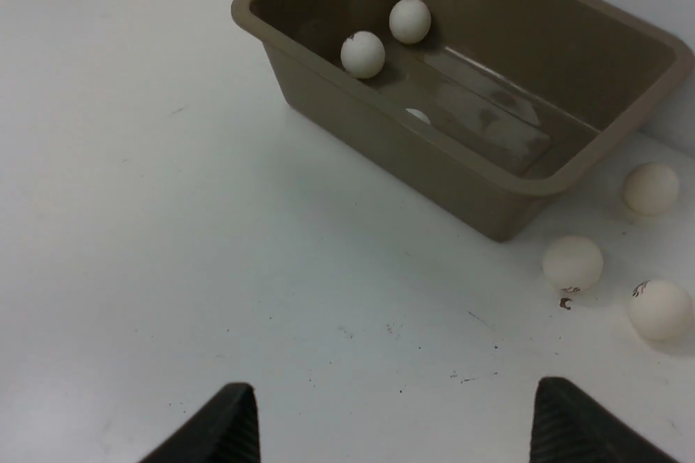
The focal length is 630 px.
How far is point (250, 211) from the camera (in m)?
0.486
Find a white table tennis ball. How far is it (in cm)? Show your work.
Pixel: (573, 256)
Opposite edges: (542, 264), (602, 264)
Apparent size = 602 - 542 = 60 px
Real size ≈ 3.9 cm
Distance from the camera = focal length * real size / apparent size = 630 * 3.9 / 60 = 41.0 cm
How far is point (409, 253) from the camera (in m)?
0.469
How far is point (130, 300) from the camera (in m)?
0.433
